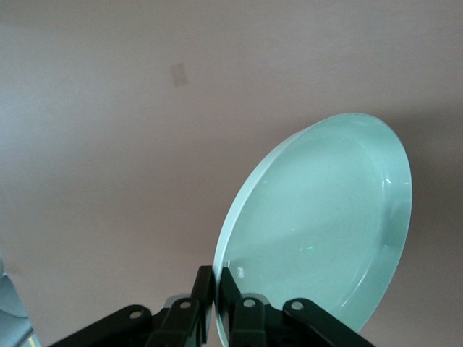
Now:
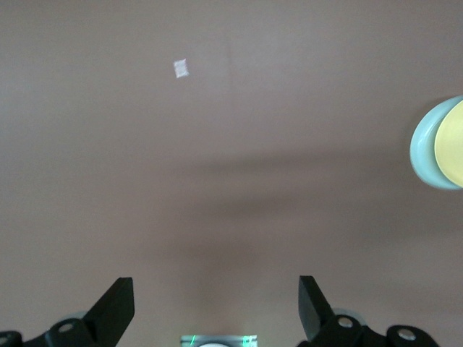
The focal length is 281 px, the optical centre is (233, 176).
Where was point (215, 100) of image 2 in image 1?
[223, 118]
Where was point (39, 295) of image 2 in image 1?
[72, 311]
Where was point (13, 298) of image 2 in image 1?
[54, 308]
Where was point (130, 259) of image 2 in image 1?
[144, 297]
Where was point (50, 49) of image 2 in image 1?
[44, 62]
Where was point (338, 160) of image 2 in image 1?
[421, 216]
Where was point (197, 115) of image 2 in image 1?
[202, 138]
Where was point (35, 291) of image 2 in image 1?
[69, 307]
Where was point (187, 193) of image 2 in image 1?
[197, 236]
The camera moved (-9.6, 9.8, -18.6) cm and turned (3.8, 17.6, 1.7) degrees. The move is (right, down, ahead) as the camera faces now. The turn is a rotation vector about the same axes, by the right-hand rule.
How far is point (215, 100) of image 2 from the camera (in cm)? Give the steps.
Match in image 1: (223, 118)
Lens distortion: small
With the camera's turn undone = (223, 118) rotated by (-3.8, -17.6, -1.7) degrees = (132, 136)
Parallax in x = 132 - 215 = -83 px
Pixels from centre = 132 - 233 = -101 px
Depth = (focal length · move right - pixels from centre · move ahead) / parallax = (281 · (-9.6) - (-101) · (-18.6)) / (-83) = (-2697.6 - 1878.6) / (-83) = -4576.2 / (-83) = 55.1 cm
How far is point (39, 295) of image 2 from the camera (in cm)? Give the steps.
Match in image 1: (72, 311)
Lens distortion: small
With the camera's turn undone = (72, 311) rotated by (-3.8, -17.6, -1.7) degrees = (-78, 386)
Parallax in x = -78 - 39 = -117 px
Pixels from centre = -78 - 233 = -311 px
Depth = (focal length · move right - pixels from centre · move ahead) / parallax = (281 · (-9.6) - (-311) · (-18.6)) / (-117) = (-2697.6 - 5784.6) / (-117) = -8482.2 / (-117) = 72.5 cm
